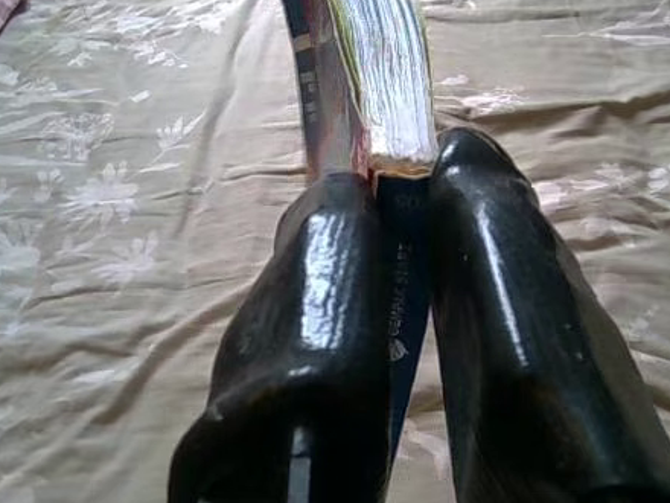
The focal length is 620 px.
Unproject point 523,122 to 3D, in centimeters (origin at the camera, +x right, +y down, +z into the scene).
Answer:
(19.4, -13.3, 61.5)

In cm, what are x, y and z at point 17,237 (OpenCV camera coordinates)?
(-30.8, -1.4, 60.9)

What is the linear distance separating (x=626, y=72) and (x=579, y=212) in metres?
0.22

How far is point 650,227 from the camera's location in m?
0.51

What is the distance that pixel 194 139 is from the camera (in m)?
0.67

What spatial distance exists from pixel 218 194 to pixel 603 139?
0.39 metres

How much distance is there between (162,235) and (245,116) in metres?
0.18

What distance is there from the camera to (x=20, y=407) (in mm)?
478

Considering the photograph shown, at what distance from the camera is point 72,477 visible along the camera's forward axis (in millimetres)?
434

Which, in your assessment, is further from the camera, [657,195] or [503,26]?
[503,26]

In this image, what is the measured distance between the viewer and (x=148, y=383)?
475 millimetres

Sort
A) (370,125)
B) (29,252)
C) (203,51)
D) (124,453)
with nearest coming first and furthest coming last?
(370,125) < (124,453) < (29,252) < (203,51)

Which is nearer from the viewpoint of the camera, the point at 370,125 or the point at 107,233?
the point at 370,125

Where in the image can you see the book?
[363,63]

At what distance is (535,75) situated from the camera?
0.66 m

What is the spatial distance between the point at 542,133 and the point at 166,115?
16.53 inches

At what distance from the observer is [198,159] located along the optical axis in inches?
25.57

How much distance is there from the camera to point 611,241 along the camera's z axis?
499mm
